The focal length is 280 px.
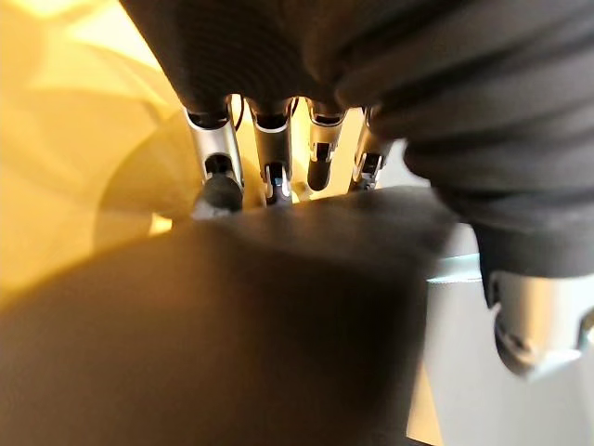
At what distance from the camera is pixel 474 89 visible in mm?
48

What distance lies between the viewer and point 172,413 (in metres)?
0.066

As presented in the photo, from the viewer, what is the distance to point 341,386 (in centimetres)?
6.6

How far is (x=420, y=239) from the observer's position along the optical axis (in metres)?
0.090

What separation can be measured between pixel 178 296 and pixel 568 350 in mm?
90

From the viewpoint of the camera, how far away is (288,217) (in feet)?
0.354

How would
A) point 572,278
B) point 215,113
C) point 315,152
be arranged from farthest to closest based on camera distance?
point 315,152
point 215,113
point 572,278

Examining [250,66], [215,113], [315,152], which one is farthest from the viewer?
[315,152]

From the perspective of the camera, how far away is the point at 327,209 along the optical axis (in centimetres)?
11.0

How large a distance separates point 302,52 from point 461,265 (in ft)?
0.241

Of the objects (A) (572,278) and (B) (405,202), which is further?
(B) (405,202)

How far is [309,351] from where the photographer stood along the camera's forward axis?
7.6 centimetres

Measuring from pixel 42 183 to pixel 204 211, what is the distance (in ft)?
0.155

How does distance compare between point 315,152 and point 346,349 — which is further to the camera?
point 315,152

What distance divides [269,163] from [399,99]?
8.8cm

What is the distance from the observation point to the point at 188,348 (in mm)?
72

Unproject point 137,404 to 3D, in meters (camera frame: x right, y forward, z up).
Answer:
(-0.038, 0.064, -0.039)

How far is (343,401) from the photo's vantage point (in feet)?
0.211

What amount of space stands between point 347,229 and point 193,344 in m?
0.061

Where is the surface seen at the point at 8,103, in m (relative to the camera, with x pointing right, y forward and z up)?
(-0.090, 0.084, 0.039)

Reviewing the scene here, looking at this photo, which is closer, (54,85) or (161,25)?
(161,25)

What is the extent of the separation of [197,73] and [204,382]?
81 millimetres

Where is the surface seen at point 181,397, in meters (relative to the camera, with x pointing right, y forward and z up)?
(-0.029, 0.067, -0.039)
